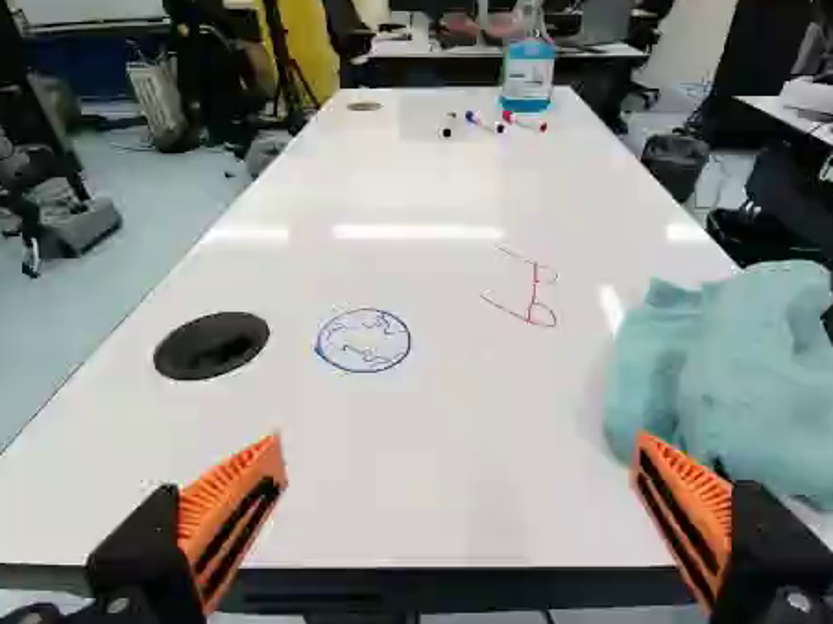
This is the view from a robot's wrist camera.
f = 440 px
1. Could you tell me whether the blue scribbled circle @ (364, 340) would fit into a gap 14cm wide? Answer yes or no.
yes
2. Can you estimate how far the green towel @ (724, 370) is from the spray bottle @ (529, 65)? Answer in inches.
about 34.0in
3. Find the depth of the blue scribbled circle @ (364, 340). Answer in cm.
about 37.3cm
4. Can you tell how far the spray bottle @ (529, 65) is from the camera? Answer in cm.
about 89.4cm
